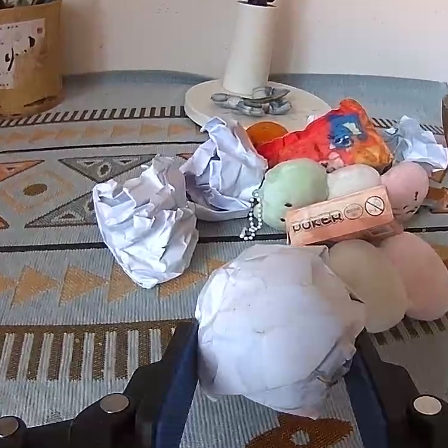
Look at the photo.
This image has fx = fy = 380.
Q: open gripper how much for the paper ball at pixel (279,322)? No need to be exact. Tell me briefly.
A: That'd be about 2 inches.
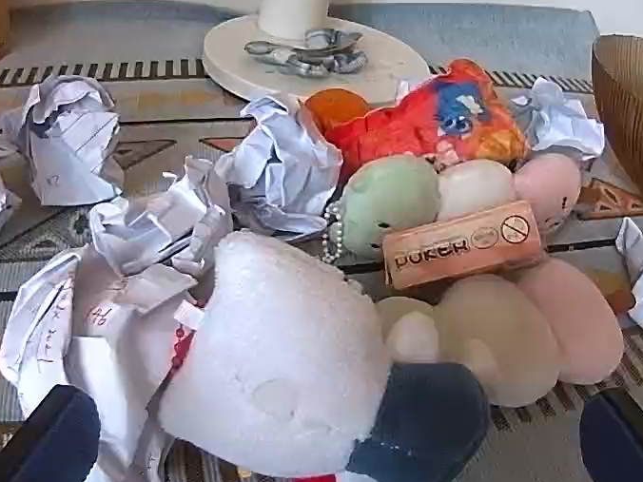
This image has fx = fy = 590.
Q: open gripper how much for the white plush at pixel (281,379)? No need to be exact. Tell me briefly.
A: That'd be about 2 inches.
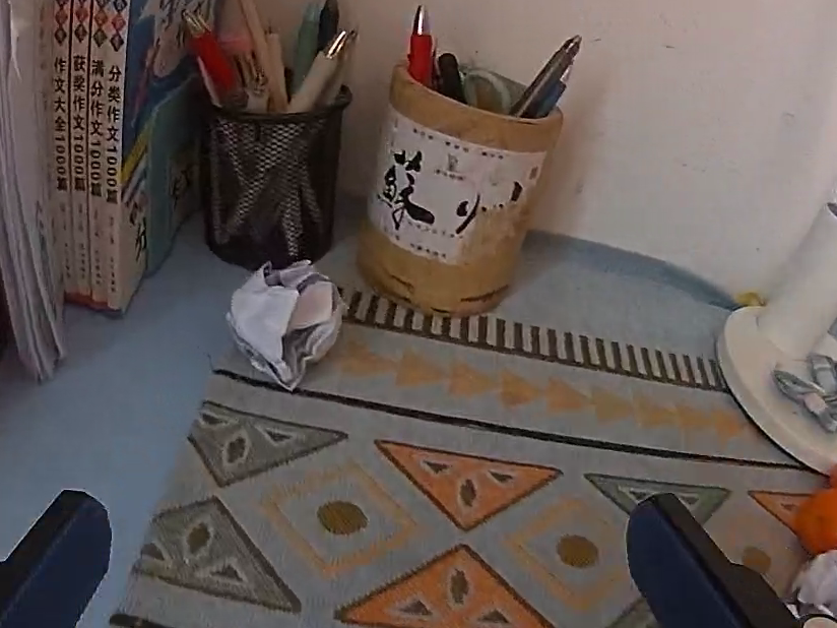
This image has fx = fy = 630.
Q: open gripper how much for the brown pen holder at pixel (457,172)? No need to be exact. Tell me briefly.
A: That'd be about 3 inches.
